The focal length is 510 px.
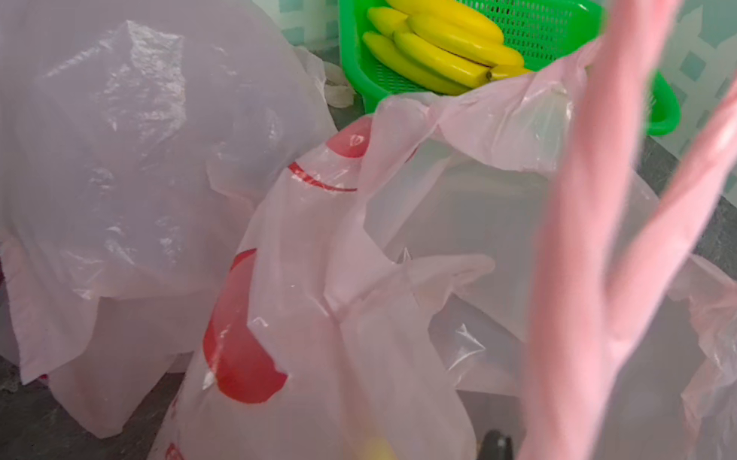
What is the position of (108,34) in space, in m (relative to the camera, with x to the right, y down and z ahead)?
(-0.115, -0.087, 0.277)

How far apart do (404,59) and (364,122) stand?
1.336ft

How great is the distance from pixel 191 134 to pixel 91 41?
5.4cm

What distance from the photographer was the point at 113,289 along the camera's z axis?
266 millimetres

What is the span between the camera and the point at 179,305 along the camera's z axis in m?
0.284

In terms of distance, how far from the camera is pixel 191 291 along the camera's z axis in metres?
0.279

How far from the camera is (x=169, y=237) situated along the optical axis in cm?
27.8

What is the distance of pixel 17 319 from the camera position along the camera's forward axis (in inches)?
11.34

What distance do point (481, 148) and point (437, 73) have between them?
1.360 feet

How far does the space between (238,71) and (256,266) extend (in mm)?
140

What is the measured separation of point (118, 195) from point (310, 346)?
13.8 cm

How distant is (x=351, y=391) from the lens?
0.166m

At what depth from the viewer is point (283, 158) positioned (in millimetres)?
310

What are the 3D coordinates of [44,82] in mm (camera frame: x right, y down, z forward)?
(-135, -62, 269)

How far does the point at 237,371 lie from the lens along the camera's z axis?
193 mm

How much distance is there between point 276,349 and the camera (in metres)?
0.184

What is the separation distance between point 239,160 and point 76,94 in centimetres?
7.0

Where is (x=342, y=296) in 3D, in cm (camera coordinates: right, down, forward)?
(-0.7, 2.0, 17.8)
